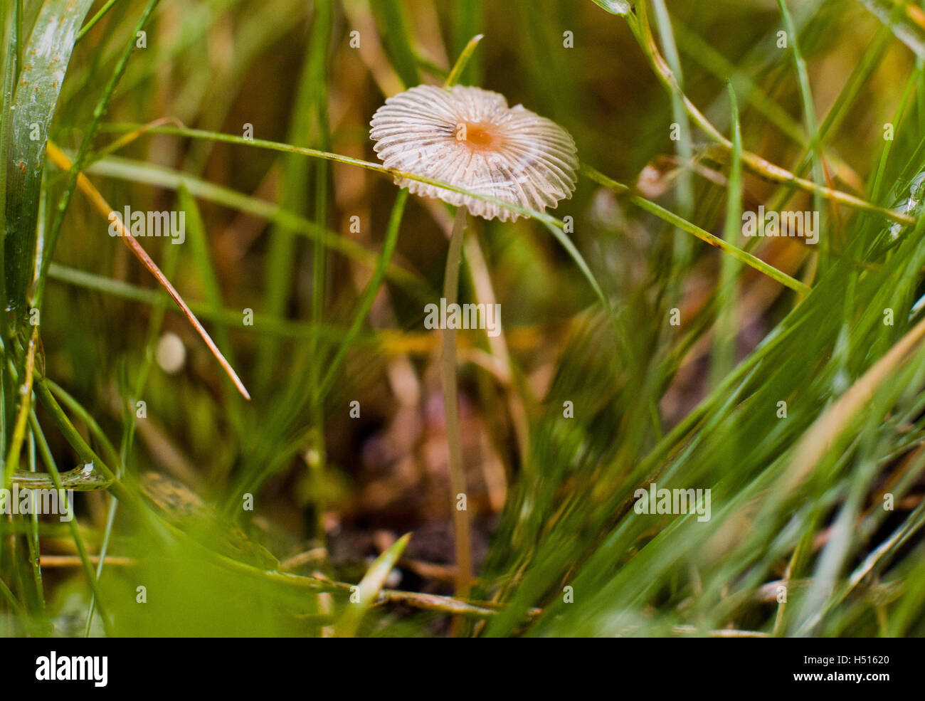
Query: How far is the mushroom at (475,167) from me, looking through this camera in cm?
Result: 7.9 centimeters
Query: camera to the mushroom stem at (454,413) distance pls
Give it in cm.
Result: 8.7 centimeters
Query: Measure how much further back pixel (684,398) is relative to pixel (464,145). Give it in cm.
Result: 4.4 centimeters
